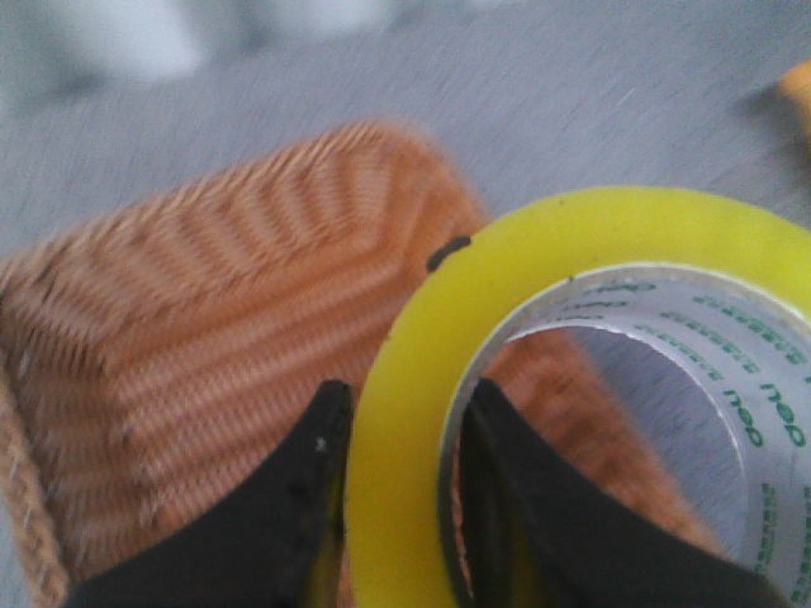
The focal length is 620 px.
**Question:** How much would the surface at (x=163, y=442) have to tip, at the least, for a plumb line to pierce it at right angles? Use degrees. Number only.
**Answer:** 3

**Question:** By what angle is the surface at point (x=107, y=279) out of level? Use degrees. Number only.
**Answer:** 72

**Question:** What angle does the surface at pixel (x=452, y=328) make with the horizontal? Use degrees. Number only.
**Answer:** 7

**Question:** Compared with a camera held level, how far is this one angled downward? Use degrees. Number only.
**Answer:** 67

